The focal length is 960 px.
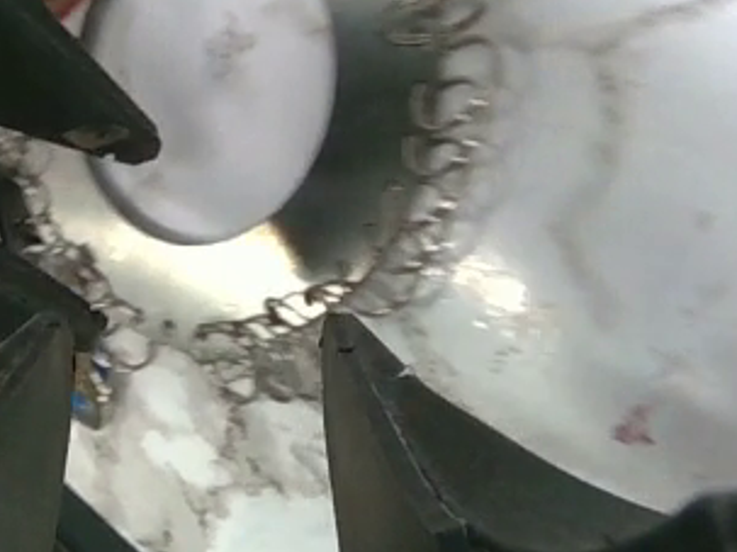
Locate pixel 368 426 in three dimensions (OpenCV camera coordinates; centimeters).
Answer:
(0.0, 1.6, 10.2)

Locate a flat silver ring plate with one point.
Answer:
[375, 8]

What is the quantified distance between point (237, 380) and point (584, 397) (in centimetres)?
9.0

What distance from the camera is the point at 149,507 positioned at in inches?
10.61

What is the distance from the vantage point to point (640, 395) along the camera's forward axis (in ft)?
0.651

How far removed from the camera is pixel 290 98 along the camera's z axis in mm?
232

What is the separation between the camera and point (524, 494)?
0.082 m

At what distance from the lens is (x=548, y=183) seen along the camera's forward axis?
0.665 ft

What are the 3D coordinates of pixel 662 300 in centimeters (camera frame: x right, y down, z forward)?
(5.6, 0.4, 19.4)

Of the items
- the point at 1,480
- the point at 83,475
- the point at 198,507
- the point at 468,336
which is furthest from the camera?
the point at 83,475

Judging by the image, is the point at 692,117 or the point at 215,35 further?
the point at 215,35

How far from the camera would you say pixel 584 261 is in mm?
201

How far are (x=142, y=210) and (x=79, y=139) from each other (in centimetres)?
5.1

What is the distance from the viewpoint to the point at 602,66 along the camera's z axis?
0.195m

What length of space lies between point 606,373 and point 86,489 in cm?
16.1

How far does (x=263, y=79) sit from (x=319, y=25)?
2.0 centimetres

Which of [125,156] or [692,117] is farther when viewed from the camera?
[125,156]

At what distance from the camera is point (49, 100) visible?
198mm
